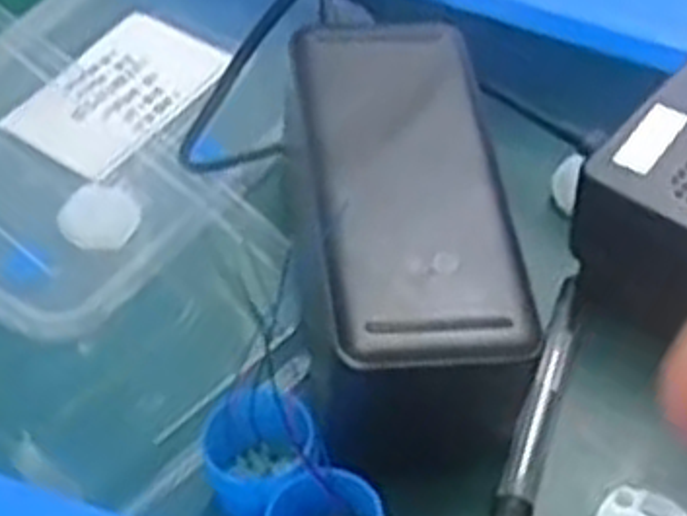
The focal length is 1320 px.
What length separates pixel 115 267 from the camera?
40.9 cm

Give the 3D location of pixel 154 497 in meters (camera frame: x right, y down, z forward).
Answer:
(-0.052, 0.066, 0.362)

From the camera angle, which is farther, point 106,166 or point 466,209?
point 106,166

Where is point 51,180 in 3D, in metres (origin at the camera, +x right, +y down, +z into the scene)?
(-0.094, -0.025, 0.434)

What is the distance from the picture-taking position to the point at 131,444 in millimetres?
372

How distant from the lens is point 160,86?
0.46 m

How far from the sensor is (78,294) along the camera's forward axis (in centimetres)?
40.4

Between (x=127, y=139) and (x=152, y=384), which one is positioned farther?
(x=127, y=139)

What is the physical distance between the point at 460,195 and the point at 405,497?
3.28 inches

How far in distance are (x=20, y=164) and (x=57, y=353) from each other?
3.01 inches

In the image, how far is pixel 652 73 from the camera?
0.45 m

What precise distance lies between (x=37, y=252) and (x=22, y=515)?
110mm

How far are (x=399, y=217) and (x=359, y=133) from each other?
3.5 cm

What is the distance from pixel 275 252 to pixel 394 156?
2.22 inches

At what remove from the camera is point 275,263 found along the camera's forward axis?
0.40m

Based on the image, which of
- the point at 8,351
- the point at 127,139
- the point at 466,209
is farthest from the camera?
the point at 127,139

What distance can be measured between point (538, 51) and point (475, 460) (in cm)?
17.0

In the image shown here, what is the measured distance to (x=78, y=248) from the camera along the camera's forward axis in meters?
0.41

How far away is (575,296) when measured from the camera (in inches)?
15.38

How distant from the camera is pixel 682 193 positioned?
1.164 ft

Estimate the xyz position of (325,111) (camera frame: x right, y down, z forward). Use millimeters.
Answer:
(-5, -41, 383)

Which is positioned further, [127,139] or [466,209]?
[127,139]

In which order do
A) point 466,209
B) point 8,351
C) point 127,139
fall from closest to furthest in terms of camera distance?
point 466,209 < point 8,351 < point 127,139
